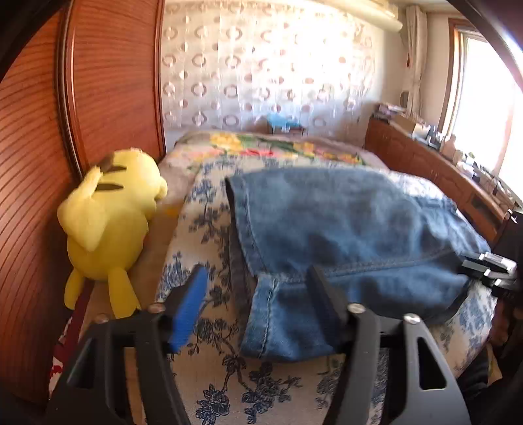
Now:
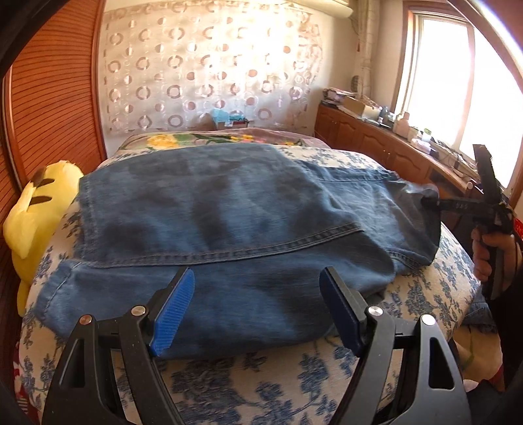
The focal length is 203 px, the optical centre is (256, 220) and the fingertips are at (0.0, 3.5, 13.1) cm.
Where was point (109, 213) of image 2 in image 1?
[266, 218]
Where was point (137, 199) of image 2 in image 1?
[295, 208]
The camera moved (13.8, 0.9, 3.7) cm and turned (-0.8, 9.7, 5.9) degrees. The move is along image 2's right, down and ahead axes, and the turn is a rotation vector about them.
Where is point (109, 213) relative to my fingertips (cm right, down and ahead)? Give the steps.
Match in image 1: (266, 218)
Lens distortion: too large to triangulate
Depth by eye ≈ 16.9 cm
Right of the camera ≈ -15.3 cm
Down from the camera ≈ -0.7 cm
From the fingertips = (right, down, depth) - fingertips = (-15.3, -0.7, 16.9) - (0.0, 3.5, 13.1) = (-15.3, -4.2, 3.8) cm
Is that point where the fingertips would close? no
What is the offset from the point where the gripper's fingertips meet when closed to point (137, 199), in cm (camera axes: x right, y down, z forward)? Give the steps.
Match in image 1: (295, 208)
Lens distortion: too large to triangulate
Depth by eye ≈ 18.4 cm
Right of the camera ≈ -12.4 cm
Down from the camera ≈ -2.2 cm
From the fingertips = (right, down, depth) - fingertips = (-12.4, -2.2, 18.4) - (0.0, 3.5, 13.1) = (-12.4, -5.7, 5.3) cm
Is that point where the fingertips would close? no
